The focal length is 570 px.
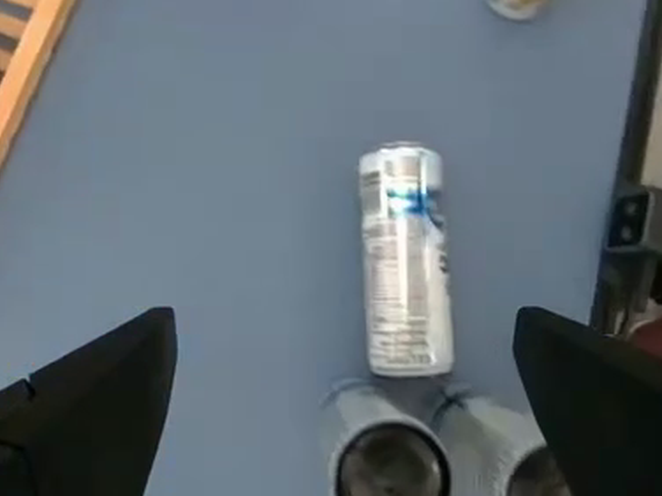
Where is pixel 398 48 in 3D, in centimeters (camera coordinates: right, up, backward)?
(5.2, 15.7, -44.7)

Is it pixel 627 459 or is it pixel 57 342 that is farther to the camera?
pixel 57 342

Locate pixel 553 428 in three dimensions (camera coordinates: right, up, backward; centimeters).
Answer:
(3.7, -3.0, -9.8)

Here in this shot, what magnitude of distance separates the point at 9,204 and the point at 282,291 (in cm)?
21.3

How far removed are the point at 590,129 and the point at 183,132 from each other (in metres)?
0.316

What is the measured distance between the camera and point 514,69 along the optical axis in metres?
0.455

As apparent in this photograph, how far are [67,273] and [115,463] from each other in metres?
0.368

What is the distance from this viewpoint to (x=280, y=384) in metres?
0.414

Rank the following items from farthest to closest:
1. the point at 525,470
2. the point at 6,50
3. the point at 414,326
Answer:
the point at 6,50, the point at 414,326, the point at 525,470

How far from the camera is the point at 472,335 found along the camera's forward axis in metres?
0.430

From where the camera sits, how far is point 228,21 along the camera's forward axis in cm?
43.7

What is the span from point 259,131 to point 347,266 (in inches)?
4.83

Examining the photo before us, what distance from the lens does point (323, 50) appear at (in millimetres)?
442

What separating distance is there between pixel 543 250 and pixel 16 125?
408mm

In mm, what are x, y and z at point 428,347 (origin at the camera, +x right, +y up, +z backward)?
(61, -63, -368)

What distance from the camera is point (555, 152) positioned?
0.451 metres

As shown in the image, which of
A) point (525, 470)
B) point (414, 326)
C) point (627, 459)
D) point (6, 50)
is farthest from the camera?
point (6, 50)

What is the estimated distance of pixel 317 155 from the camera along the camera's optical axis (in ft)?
1.421

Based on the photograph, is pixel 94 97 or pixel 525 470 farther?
pixel 94 97

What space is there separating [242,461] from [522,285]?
0.243 m

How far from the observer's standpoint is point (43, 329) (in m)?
0.402

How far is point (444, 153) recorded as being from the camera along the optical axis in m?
0.442
